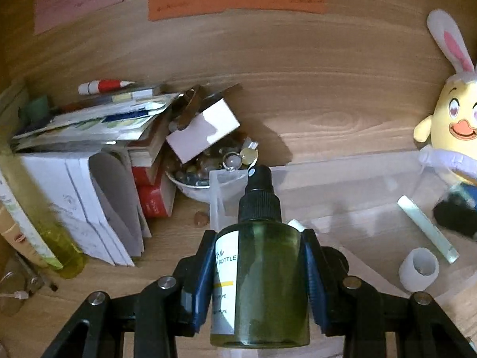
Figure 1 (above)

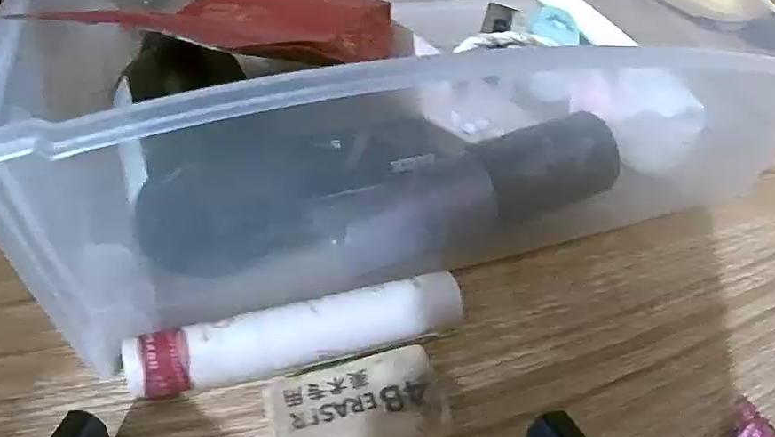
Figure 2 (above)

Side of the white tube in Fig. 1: right.
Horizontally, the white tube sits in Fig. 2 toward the left.
